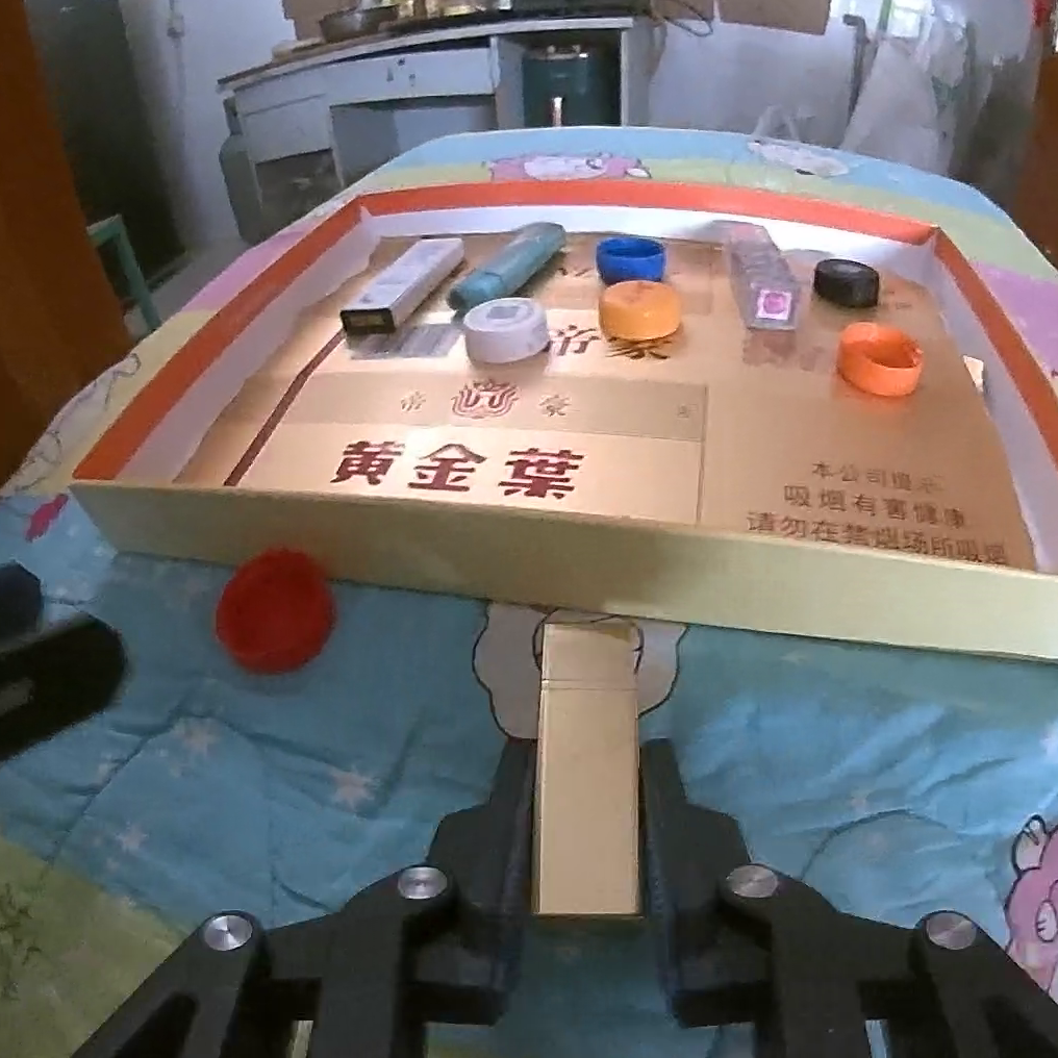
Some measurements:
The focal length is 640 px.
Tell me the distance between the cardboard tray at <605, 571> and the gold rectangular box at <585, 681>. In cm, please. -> About 2.8 cm.
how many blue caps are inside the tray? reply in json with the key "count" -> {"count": 1}
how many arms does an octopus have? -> eight arms
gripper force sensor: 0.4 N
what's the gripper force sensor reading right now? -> the gripper force sensor reads 0.4 N.
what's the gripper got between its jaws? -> a slim gold rectangular box
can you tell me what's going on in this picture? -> a robot gripper is working at a table with a colorful cartoon-print cover, where a shallow cardboard tray holds various caps and small items, with a cluttered counter in the background.
